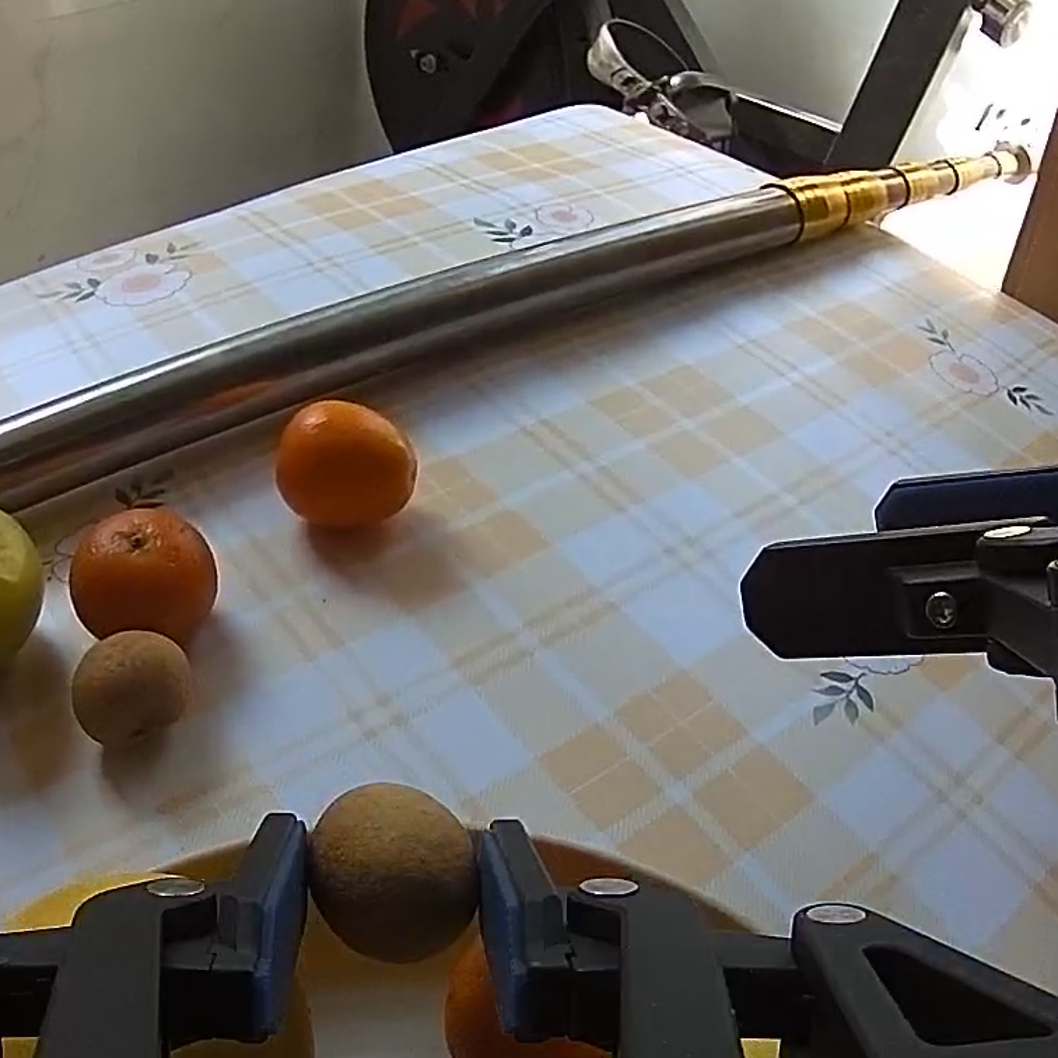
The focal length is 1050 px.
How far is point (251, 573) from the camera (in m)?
0.289
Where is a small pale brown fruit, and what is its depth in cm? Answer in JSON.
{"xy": [393, 857], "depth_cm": 14.1}
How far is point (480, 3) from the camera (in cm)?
110.6
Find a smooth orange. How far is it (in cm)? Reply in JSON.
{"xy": [347, 465], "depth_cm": 28.3}
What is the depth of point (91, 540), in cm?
25.5
